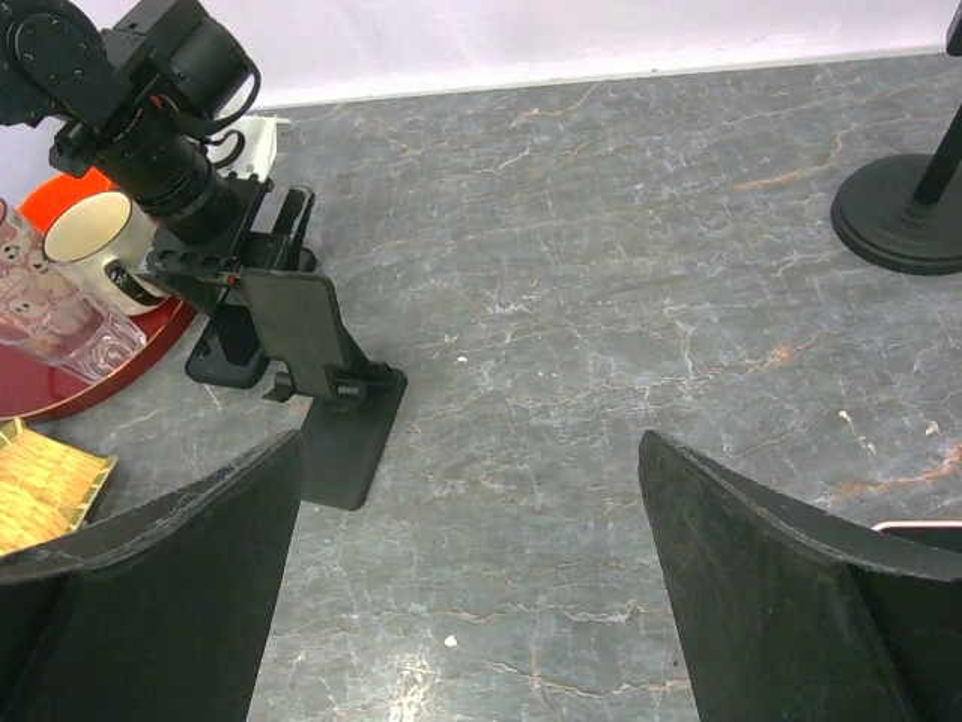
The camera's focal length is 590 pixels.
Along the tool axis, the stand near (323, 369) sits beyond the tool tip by 16.9 cm.
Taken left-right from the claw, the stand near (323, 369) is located 9.9 cm to the left.
